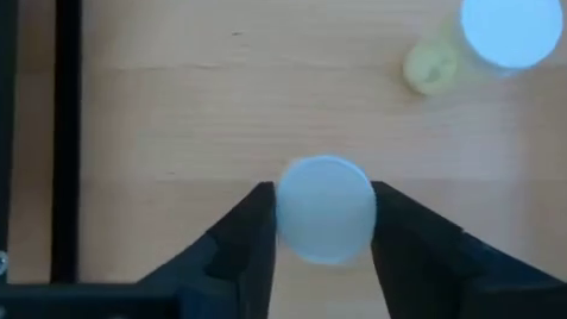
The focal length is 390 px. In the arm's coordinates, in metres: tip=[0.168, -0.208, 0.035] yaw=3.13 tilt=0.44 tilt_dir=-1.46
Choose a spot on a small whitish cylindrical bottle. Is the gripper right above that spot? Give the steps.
Small whitish cylindrical bottle: pixel (323, 208)
Going straight down, the gripper lands at: (324, 195)
Error right in the image ~ 0.000 m
Error up in the image ~ -0.002 m
Image right, in the arm's axes = (cos(yaw), sin(yaw)) = (cos(3.13), sin(3.13)) = (-1.000, 0.012)
Image up, in the arm's axes = (-sin(yaw), cos(yaw)) = (-0.012, -1.000)
Move = error right * image right + error up * image up = 0.000 * (-1.000, 0.012) + (-0.002) * (-0.012, -1.000) = (0.000, 0.002) m
New position = tip + move = (0.168, -0.208) + (0.000, 0.002) = (0.168, -0.206) m
Distance to move = sqrt(0.000**2 + 0.002**2) = 0.002 m
Lined up (within 0.02 m)? 0.002 < 0.02, so yes
